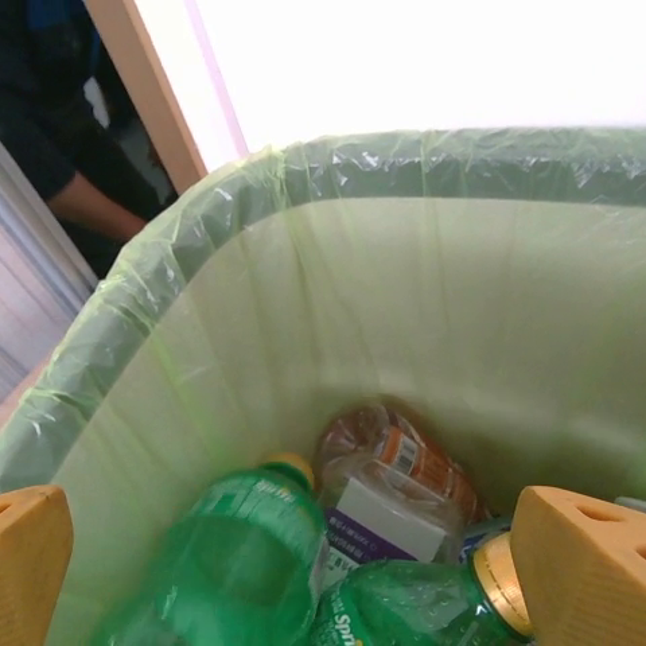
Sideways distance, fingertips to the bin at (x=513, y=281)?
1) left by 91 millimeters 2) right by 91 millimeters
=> 2) right by 91 millimeters
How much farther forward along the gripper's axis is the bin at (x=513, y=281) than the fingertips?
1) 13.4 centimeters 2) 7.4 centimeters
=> 1) 13.4 centimeters
